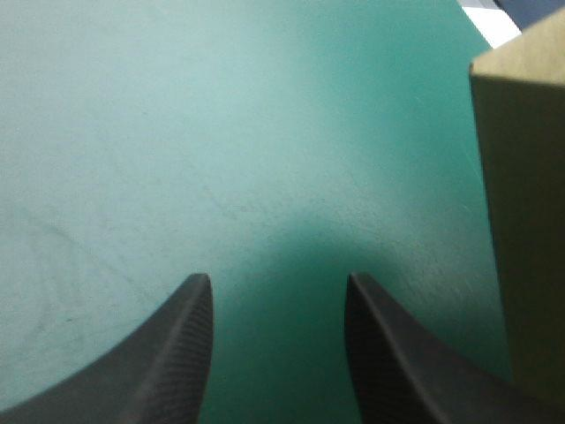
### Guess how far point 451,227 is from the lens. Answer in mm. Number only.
430

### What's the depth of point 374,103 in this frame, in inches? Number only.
18.6

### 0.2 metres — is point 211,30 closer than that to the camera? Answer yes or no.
No.

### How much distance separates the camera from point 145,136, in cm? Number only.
30.2

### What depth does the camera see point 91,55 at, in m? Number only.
0.313

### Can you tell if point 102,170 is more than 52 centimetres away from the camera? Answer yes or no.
No.

